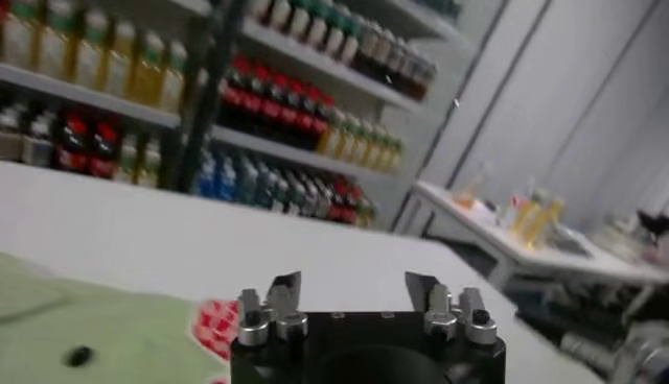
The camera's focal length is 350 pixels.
Tell me how far into the scene the point at 458,290 sits, measured from the camera. Use m. 0.633
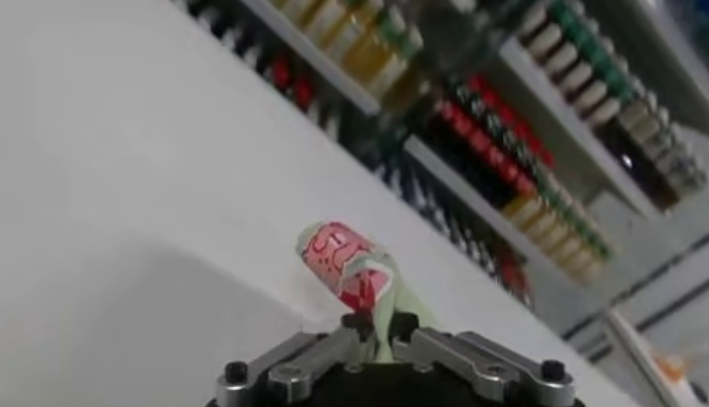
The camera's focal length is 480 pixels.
Tell me how far into the scene the point at 29,158 sits, measured from the camera. Use m. 0.237
